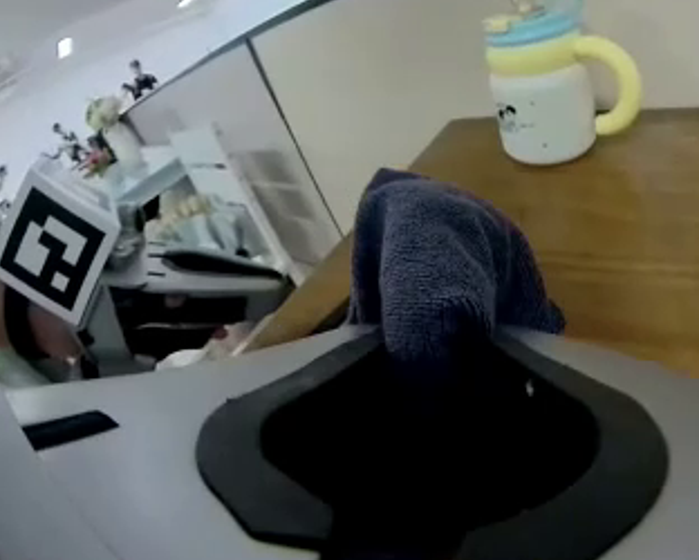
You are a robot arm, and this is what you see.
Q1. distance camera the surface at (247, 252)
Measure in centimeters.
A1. 106.3 cm

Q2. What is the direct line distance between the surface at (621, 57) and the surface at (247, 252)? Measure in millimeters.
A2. 1039 mm

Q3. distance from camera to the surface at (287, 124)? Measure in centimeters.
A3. 83.7 cm

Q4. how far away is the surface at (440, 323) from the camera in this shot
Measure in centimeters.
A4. 9.1 cm

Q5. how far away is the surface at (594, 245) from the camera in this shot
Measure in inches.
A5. 9.1 in

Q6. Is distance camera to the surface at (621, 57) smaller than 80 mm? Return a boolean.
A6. False

